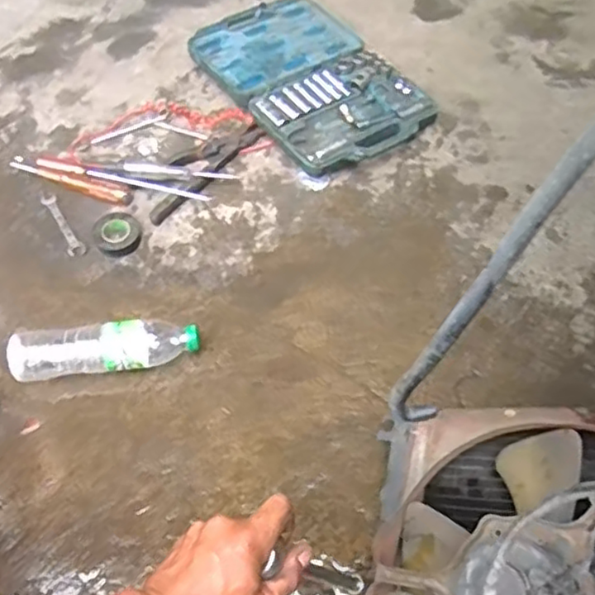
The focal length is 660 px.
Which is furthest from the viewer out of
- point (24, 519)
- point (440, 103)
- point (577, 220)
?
point (440, 103)

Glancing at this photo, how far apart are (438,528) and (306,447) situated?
8.36 inches

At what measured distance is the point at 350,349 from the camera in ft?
2.646

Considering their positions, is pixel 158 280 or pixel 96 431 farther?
pixel 158 280

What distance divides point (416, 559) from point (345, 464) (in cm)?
17.6

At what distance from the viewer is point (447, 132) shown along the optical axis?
3.283ft

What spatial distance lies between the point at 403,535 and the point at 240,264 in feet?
1.408

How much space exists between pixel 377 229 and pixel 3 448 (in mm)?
545

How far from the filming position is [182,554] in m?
0.470

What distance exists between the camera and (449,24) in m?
1.130

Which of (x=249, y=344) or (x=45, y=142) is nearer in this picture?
(x=249, y=344)

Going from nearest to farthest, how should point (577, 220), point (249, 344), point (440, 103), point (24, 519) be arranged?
point (24, 519) < point (249, 344) < point (577, 220) < point (440, 103)

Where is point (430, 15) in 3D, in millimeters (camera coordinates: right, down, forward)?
(225, -478, 1144)

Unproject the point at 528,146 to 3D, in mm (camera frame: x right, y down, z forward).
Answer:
(334, -218, 973)

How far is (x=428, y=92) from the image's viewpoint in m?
1.051

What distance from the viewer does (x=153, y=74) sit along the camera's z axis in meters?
1.072

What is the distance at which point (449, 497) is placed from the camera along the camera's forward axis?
0.634 m

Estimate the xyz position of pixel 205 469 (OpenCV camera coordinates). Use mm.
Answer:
(-104, 194, 737)

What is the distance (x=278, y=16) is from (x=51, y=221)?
0.510m

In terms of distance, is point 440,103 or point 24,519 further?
point 440,103

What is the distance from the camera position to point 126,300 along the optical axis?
0.851 metres

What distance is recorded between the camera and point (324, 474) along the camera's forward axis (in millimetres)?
733

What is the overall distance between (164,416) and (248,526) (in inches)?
12.76
